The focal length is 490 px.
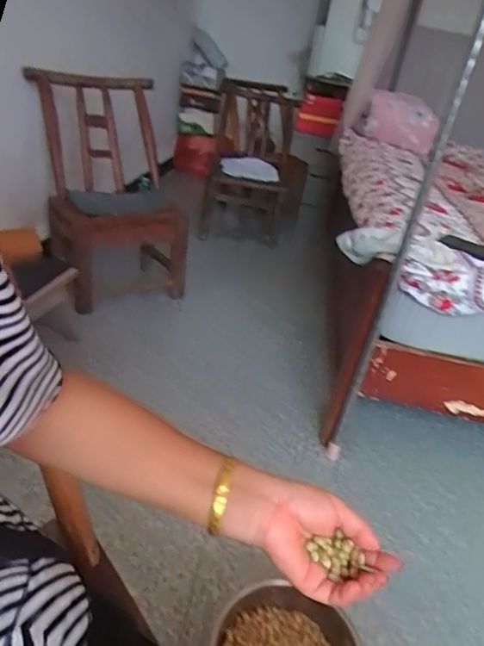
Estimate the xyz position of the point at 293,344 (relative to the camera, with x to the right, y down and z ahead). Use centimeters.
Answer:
(15.7, 6.7, 150.4)

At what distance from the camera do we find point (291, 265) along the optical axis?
6.680 ft

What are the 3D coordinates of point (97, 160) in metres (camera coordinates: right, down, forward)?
(-0.431, -0.485, 1.468)

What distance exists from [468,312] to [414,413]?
1.371 ft

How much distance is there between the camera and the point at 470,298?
0.935m

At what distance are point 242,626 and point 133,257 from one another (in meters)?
1.239

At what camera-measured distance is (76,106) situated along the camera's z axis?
1.376 metres

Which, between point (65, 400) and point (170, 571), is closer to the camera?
point (65, 400)

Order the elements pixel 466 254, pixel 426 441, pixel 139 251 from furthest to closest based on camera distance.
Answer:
pixel 139 251 > pixel 426 441 > pixel 466 254

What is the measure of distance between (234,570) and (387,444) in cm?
49.9

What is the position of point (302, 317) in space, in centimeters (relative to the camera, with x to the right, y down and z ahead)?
(20.3, -1.9, 164.8)

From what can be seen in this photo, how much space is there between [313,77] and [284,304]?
43.85 inches

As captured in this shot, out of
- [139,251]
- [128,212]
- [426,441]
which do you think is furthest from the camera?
[139,251]

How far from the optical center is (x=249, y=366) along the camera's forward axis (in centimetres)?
139.4

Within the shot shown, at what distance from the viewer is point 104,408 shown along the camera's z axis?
1.343 feet

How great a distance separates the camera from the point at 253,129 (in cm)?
215.6

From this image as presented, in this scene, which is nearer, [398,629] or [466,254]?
[398,629]

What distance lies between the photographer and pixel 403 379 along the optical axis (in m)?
1.031

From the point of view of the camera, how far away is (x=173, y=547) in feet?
2.885

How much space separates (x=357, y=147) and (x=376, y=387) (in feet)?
3.495

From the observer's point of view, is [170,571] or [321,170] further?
[321,170]

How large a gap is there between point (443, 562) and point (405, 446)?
288mm

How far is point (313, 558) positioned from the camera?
1.305 ft
